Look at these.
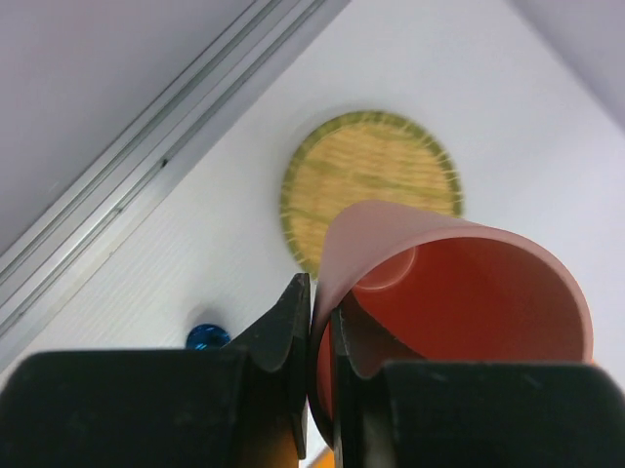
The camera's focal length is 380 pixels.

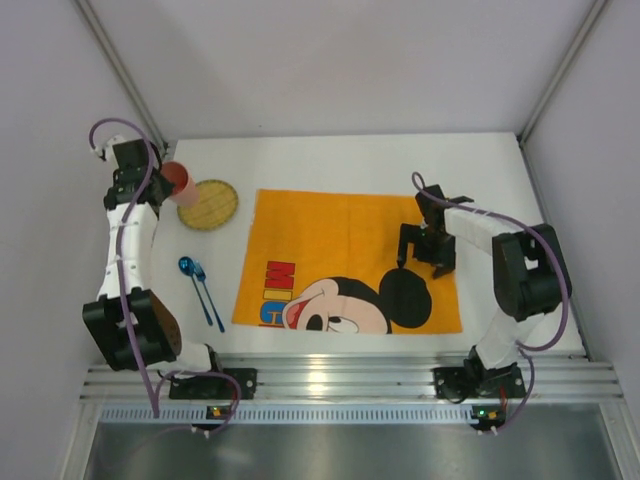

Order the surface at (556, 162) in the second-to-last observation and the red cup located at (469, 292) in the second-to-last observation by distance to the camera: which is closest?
red cup located at (469, 292) in the second-to-last observation
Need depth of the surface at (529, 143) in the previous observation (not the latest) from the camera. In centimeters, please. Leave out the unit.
41.2
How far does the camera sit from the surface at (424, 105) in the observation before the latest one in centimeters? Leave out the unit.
38.7
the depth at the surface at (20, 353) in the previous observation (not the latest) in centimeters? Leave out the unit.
31.3
